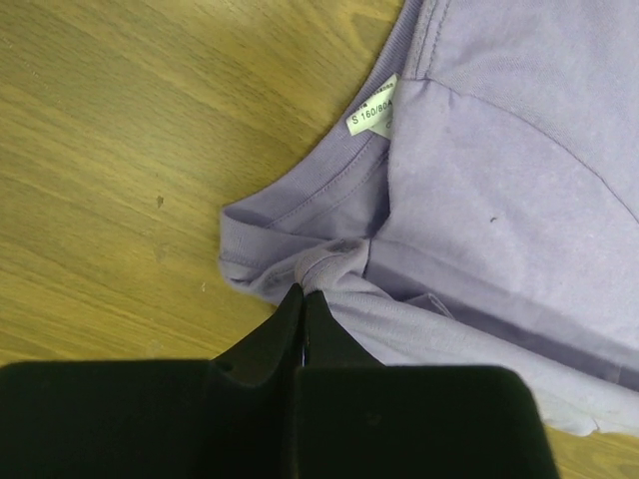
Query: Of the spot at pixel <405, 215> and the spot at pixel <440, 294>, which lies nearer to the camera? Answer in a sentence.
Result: The spot at pixel <405, 215> is closer.
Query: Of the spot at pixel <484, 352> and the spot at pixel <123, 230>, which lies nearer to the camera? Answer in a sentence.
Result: The spot at pixel <123, 230> is closer.
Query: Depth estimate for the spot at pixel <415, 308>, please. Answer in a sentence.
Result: Its depth is about 19.3 centimeters.
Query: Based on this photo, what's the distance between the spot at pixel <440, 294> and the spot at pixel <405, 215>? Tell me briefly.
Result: Approximately 5.5 centimeters.
